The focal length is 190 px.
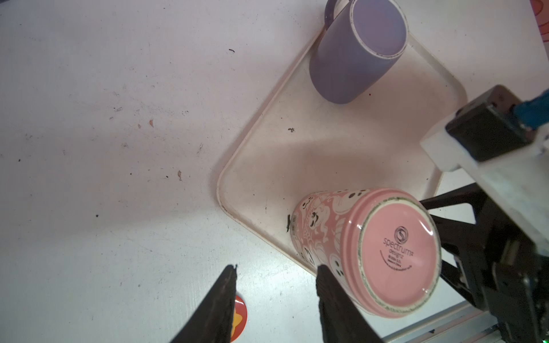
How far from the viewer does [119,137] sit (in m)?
0.209

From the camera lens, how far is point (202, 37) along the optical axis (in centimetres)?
24.5

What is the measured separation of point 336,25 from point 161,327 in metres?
0.350

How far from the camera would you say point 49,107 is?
0.646 ft

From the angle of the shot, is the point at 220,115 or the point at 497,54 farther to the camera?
the point at 497,54

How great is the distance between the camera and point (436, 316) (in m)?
0.275

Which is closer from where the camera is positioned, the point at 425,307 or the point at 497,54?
the point at 425,307

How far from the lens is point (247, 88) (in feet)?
0.823

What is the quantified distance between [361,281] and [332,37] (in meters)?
0.228

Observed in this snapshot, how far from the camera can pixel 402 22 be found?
20.8cm

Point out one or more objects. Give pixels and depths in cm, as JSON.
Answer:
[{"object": "purple mug", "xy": [357, 57], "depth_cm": 19.9}]

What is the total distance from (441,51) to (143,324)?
1.895 ft

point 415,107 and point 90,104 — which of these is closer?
point 90,104

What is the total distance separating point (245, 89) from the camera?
0.820 feet

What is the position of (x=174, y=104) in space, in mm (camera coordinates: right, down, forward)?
(-120, -70, 227)

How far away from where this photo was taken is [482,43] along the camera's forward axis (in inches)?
14.96

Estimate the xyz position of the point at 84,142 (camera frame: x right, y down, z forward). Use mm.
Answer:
(-200, -25, 201)

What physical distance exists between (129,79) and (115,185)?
11.4cm
